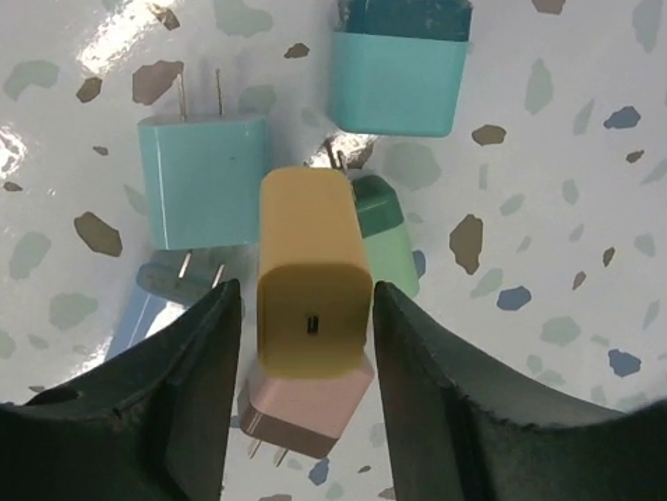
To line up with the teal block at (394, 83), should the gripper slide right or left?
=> right
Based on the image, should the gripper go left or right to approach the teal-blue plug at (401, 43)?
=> right
